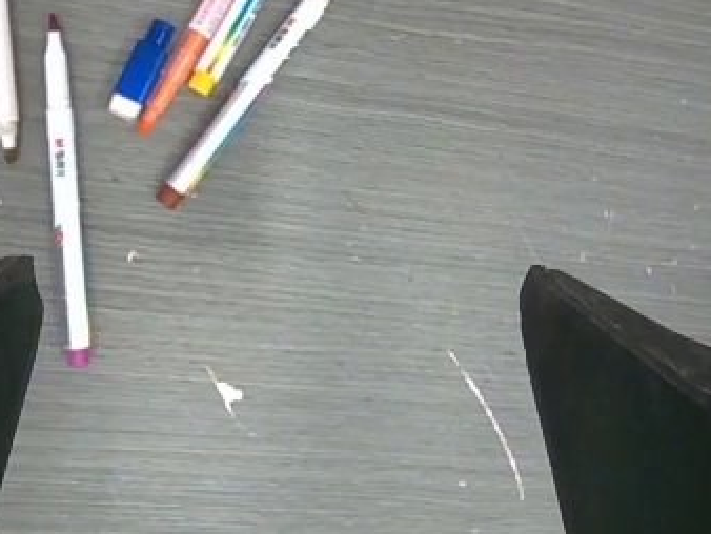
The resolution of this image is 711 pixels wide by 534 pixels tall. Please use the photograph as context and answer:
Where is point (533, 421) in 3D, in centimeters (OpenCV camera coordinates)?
(7.8, 6.8, 38.3)

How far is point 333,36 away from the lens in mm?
331

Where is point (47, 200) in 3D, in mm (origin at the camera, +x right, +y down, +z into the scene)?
(-119, -25, 310)

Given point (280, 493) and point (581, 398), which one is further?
point (280, 493)

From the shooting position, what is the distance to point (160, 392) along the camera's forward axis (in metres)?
0.34

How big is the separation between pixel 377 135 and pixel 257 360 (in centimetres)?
10.6

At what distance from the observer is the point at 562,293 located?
0.439 ft

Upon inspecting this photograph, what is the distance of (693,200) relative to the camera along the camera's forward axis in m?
0.39

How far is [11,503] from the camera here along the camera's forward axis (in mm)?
325

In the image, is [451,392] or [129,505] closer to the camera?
[129,505]

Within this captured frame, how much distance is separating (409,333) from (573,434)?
0.758 feet

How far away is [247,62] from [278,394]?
0.14 meters

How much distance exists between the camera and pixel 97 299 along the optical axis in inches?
12.66

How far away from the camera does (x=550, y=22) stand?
1.166ft

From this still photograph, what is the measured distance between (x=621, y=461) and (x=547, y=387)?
3.0 centimetres

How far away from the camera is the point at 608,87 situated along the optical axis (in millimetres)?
368

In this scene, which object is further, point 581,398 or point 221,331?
point 221,331

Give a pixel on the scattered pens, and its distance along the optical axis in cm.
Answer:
(228, 24), 31.0 cm
